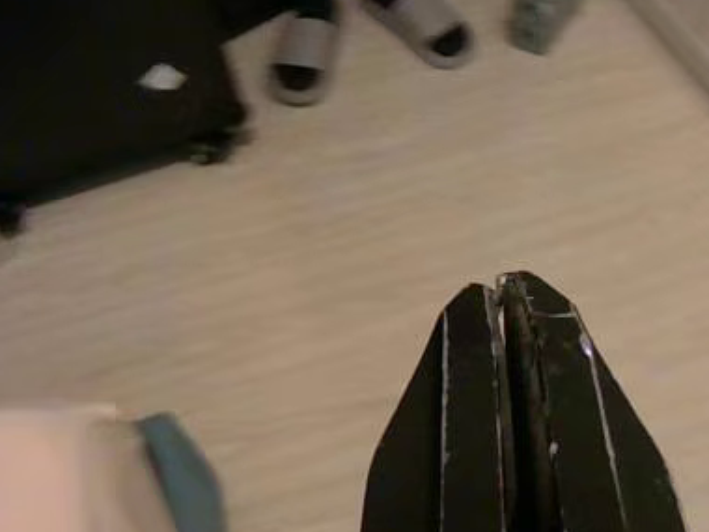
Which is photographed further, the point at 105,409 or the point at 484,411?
the point at 105,409

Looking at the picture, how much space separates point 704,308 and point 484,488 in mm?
1006

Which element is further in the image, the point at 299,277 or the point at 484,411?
the point at 299,277

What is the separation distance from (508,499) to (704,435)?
91.9 cm

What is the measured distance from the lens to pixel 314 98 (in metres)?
1.275

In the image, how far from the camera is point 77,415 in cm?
58.4

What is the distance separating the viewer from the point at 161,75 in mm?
1045

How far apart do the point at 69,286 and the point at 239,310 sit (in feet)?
0.793

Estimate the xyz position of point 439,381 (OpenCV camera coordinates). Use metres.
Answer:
(0.009, 0.012, 0.083)

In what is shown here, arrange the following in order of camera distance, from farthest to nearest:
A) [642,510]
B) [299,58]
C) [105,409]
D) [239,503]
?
1. [299,58]
2. [239,503]
3. [105,409]
4. [642,510]

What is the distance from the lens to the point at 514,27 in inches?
50.70

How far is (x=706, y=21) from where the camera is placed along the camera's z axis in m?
1.126

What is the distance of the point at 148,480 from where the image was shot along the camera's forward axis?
2.098 ft

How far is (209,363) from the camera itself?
1.011m

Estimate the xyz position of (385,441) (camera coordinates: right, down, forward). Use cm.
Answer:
(0.3, 1.9, 8.4)

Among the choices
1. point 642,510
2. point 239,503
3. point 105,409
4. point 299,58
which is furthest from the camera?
point 299,58

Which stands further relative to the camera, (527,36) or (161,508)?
(527,36)

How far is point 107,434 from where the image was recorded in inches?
23.02

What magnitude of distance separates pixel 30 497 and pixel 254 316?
1.713ft

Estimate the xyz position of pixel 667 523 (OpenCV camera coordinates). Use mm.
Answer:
(28, 23, 68)

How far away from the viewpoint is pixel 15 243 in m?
1.164

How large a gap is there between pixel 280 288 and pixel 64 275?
0.302m

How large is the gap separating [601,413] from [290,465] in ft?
2.882
